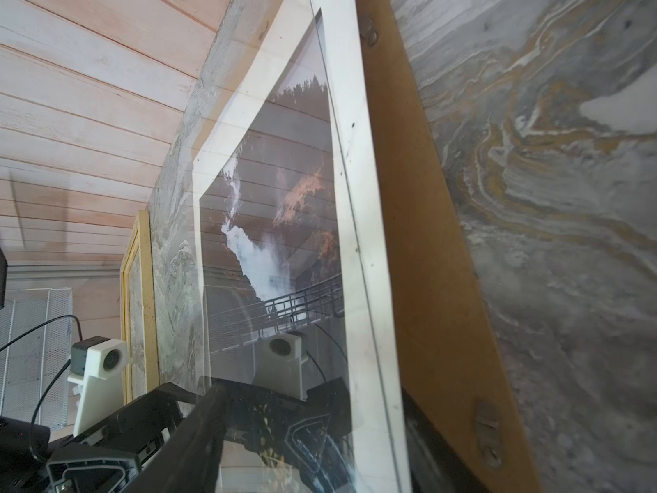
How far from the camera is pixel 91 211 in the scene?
58.4 centimetres

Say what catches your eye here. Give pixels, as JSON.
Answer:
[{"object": "brown backing panel", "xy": [419, 256]}]

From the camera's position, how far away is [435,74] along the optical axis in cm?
13.3

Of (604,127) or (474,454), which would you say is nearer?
(604,127)

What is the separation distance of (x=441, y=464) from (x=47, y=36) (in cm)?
49.1

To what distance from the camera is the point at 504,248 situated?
0.113 metres

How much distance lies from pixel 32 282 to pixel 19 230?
0.222 meters

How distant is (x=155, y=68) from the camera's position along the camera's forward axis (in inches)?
13.59

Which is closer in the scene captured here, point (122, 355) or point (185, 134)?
point (122, 355)

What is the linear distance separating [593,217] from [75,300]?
111.0 cm

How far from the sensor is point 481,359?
11.6cm

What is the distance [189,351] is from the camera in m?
0.366

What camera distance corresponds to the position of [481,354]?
0.117 meters

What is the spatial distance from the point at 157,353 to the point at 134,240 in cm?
30.2

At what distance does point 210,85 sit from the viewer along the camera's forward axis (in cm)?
33.4

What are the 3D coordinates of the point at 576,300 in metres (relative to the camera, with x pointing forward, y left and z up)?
(0.099, -0.081, -0.017)

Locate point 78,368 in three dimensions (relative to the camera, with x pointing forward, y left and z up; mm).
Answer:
(268, 264, -121)

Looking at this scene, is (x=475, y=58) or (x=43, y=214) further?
(x=43, y=214)
